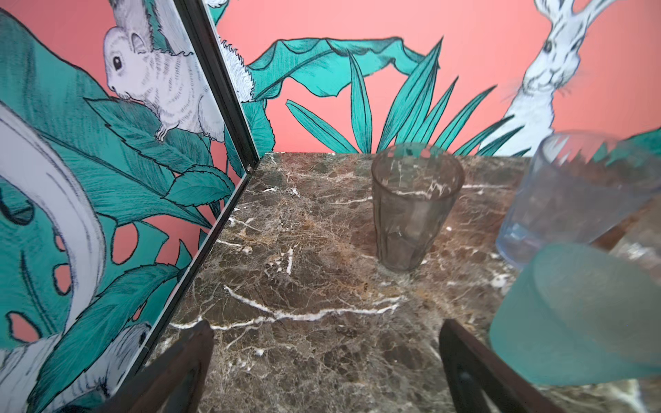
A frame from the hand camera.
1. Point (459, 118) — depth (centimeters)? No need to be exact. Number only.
41
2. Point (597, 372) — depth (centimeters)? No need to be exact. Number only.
15
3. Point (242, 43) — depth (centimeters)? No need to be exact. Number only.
40
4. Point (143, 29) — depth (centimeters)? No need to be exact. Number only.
31
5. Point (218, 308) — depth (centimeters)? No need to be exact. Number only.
30
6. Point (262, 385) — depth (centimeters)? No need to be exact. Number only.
24
